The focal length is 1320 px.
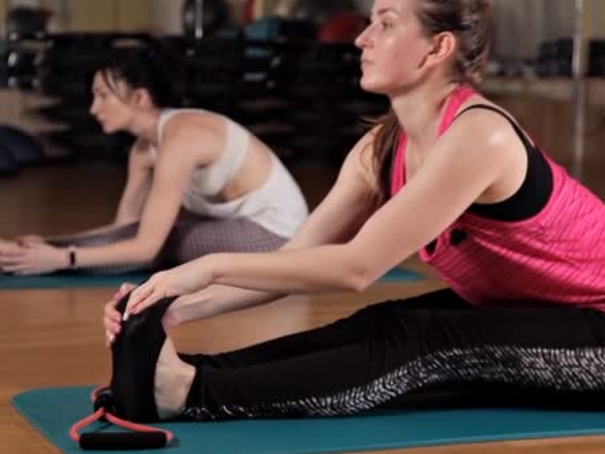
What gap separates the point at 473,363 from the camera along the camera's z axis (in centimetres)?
214

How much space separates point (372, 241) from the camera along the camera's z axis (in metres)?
1.89

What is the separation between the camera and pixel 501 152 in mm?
1941

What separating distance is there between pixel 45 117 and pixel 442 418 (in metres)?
6.24

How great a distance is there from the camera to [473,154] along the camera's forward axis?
6.29 ft

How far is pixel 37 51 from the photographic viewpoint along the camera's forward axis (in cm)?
824

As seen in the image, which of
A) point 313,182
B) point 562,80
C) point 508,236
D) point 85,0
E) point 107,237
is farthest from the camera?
point 85,0

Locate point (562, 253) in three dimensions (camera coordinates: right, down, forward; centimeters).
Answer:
(41, 4, 209)

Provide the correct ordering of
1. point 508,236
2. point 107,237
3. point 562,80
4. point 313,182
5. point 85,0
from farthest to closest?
point 85,0, point 562,80, point 313,182, point 107,237, point 508,236

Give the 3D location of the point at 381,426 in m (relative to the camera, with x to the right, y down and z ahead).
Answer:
(0.13, 0.32, 2.10)

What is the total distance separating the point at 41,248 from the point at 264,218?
2.06 feet

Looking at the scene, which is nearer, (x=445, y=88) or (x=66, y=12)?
(x=445, y=88)

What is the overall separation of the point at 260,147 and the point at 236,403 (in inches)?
65.2

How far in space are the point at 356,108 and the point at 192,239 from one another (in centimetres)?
459

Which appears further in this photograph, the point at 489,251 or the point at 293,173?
the point at 293,173

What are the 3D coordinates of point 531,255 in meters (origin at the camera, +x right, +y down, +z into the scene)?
(0.36, 0.04, 2.10)

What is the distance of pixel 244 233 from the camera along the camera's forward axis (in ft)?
12.2

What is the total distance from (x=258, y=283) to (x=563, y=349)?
1.82ft

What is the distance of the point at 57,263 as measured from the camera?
367 cm

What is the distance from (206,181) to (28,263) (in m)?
0.55

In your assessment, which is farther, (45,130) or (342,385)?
(45,130)

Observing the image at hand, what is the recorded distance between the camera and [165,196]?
3.44 m

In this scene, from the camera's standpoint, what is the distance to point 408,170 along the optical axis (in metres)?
2.13
